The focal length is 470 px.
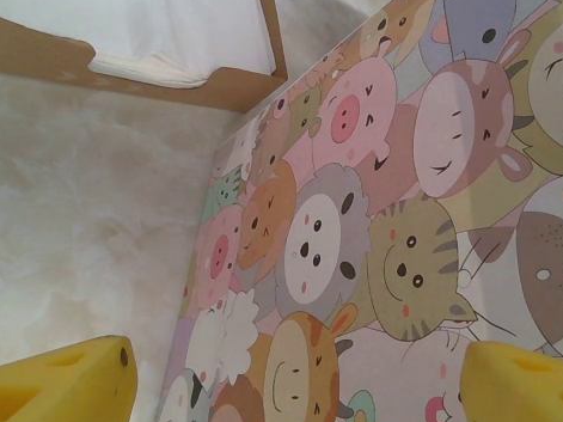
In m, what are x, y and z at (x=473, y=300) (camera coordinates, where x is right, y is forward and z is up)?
(0.057, 0.138, -0.026)

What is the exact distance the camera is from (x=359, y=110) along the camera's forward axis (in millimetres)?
215

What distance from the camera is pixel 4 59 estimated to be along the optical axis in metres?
0.271

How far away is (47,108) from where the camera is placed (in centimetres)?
29.7

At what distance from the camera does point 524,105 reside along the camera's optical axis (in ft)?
0.469

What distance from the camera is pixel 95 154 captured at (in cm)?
30.8

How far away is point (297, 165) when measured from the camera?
247 mm

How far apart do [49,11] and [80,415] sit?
267 millimetres

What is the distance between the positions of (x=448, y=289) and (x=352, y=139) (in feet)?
0.298

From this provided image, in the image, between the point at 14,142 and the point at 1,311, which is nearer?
the point at 1,311

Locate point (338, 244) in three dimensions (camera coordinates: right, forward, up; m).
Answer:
(0.024, 0.198, -0.014)

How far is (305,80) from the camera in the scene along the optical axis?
0.910 ft

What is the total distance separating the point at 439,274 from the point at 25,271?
0.224m

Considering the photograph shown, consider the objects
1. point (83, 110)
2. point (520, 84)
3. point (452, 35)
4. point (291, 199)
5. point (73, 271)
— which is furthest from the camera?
point (83, 110)

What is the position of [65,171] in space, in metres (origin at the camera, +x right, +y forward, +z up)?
(-0.134, 0.293, 0.025)

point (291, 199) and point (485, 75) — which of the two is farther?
point (291, 199)

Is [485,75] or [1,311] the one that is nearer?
[485,75]

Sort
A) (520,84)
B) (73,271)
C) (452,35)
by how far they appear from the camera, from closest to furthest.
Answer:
(520,84) → (452,35) → (73,271)

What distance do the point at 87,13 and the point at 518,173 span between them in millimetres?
264

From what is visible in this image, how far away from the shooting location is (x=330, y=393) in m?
0.175

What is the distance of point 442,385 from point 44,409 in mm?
110

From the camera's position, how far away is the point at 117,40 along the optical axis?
0.292 meters
